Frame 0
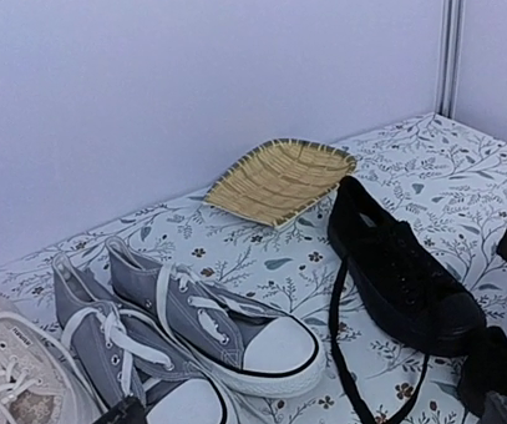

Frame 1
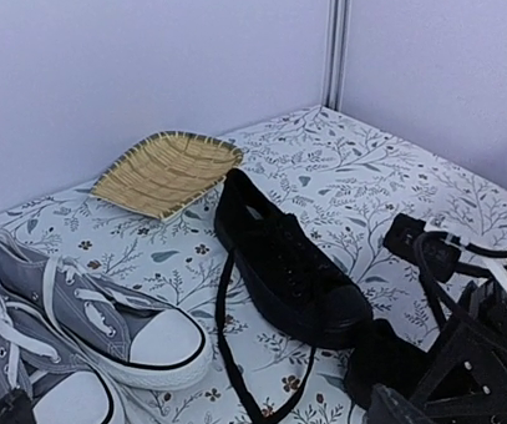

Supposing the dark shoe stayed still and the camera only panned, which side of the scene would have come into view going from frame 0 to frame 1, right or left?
right
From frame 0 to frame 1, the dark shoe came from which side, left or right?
right
